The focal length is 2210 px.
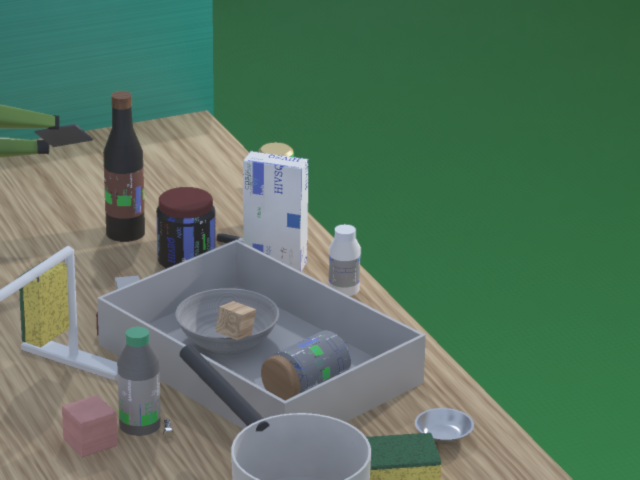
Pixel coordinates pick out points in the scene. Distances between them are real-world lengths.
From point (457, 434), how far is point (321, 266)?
50.4 cm

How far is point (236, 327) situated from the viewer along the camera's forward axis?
2.99 meters

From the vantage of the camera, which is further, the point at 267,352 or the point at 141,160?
the point at 141,160

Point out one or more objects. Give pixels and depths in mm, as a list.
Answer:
- tile (64,135): 3288 mm
- sponge (404,457): 2776 mm

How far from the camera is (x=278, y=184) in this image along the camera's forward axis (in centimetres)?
323.0

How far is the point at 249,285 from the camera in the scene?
322.2 cm

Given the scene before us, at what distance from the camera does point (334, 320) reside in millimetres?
3102

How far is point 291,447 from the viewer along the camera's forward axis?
2773mm

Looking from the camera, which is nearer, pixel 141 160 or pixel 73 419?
pixel 73 419

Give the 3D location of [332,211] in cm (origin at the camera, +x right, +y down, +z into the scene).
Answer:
(3.1, -7.1, 548.9)

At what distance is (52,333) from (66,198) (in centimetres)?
55.6

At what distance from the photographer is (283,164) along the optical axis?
3220 millimetres

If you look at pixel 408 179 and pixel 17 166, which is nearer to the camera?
pixel 17 166

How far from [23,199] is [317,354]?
2.477 ft

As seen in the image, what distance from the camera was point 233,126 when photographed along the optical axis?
593.6 cm

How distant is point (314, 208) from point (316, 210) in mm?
12

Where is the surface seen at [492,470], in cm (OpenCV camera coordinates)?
(22.0, 29.4, 281.9)

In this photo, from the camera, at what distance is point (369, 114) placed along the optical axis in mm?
6018
